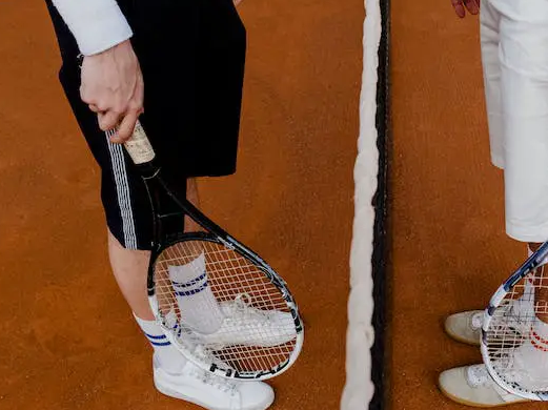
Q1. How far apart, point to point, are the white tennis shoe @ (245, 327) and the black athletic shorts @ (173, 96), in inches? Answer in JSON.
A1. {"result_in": 22.2}

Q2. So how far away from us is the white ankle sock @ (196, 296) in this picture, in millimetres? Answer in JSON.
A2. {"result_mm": 1694}

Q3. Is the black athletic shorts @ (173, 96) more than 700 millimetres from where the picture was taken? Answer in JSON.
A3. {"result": true}

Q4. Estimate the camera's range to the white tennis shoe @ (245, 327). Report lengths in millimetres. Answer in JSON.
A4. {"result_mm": 1798}

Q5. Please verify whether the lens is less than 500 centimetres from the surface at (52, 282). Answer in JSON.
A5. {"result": true}

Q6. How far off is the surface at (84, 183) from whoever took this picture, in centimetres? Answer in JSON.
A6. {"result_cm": 244.1}

